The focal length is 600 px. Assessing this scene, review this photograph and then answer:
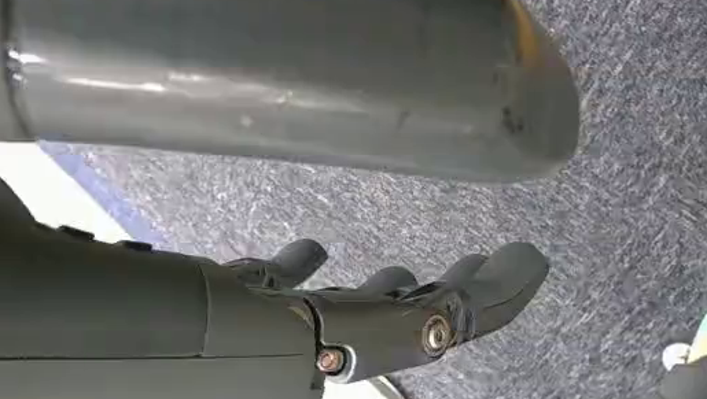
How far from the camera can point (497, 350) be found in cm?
86.9

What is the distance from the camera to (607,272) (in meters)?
0.704

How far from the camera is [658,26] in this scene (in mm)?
562

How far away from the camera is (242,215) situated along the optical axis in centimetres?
113.7

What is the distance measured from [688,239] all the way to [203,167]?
84.3 cm

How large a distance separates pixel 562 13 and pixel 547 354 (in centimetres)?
46.1

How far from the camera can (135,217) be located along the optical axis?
4.644 ft

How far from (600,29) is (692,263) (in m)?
0.276

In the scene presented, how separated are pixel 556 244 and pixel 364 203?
0.305 metres

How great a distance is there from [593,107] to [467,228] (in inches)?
9.82

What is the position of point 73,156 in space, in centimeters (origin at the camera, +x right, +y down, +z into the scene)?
(-68.4, -10.4, 148.2)

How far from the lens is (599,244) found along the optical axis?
69.5cm

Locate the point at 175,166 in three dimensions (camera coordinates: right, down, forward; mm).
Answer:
(-358, -66, 1214)

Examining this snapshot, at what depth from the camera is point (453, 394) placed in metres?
0.967

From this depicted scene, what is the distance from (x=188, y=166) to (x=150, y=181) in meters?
0.169

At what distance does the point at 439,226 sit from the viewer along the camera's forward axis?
84.4 centimetres

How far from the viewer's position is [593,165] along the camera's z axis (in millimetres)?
660

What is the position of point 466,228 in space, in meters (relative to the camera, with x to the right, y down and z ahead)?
(0.156, 0.040, 0.815)
